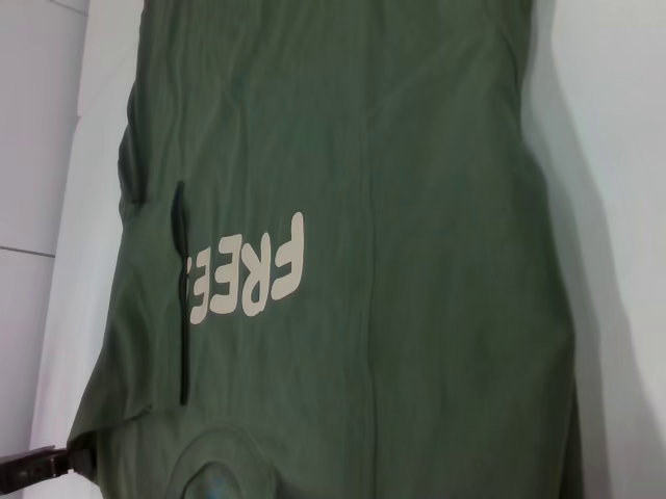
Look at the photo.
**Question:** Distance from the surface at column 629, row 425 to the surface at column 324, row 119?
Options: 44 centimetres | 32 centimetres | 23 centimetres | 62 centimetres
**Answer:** 23 centimetres

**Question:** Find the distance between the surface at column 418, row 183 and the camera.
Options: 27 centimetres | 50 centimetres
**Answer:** 27 centimetres

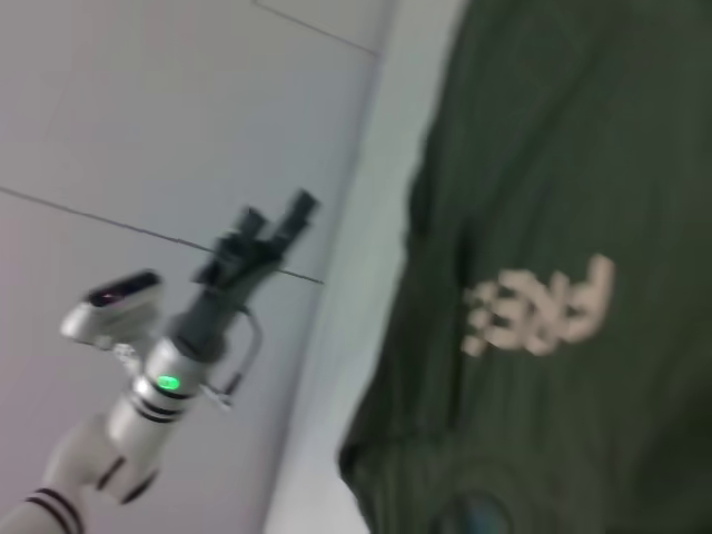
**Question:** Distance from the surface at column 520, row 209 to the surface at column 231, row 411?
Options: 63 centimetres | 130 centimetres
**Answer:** 63 centimetres

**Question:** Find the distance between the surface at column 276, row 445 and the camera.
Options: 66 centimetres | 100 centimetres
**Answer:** 100 centimetres

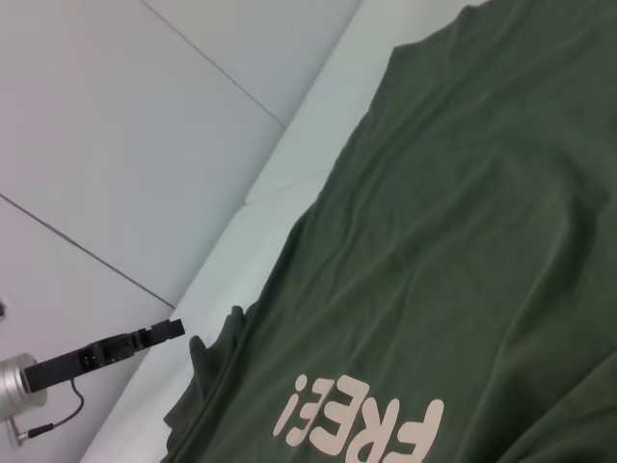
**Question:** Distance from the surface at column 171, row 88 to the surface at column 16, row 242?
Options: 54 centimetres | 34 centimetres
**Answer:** 34 centimetres

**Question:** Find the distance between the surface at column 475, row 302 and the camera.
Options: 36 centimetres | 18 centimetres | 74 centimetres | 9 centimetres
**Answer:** 36 centimetres

